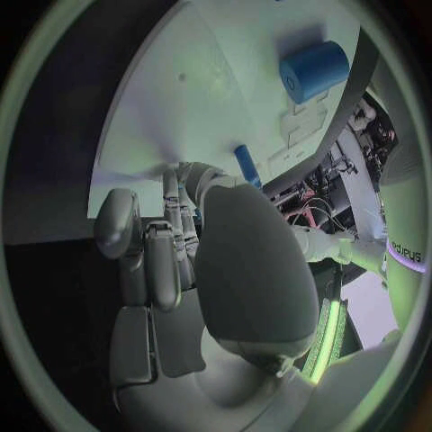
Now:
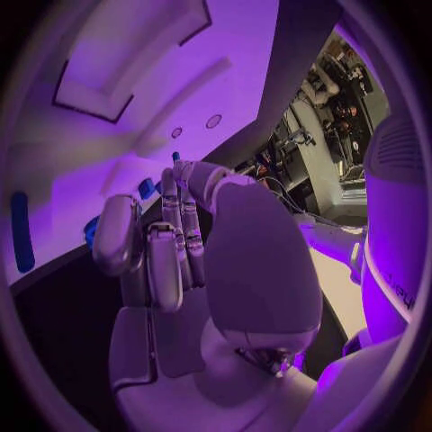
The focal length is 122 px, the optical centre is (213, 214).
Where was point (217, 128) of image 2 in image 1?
[297, 157]
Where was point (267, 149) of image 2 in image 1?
[315, 175]
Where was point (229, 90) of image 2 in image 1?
[310, 139]
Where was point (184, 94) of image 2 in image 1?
[298, 140]
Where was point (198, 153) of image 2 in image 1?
[282, 170]
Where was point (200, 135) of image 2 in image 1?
[290, 159]
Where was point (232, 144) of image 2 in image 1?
[297, 168]
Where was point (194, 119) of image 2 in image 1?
[294, 151]
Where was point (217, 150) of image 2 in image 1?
[288, 171]
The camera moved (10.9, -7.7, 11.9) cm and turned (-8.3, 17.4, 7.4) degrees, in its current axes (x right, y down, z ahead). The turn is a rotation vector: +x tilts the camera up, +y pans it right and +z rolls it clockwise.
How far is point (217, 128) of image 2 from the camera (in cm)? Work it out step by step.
In image 1: (297, 157)
Lens distortion: too large to triangulate
Depth ≈ 16.5 cm
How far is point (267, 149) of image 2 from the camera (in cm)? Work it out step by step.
In image 1: (315, 175)
Lens distortion: too large to triangulate
Depth ≈ 56.2 cm
